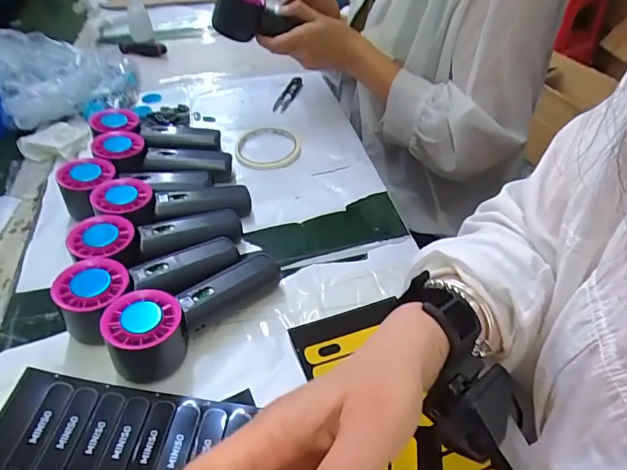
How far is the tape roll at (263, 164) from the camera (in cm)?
59.5
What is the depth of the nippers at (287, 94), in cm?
71.7
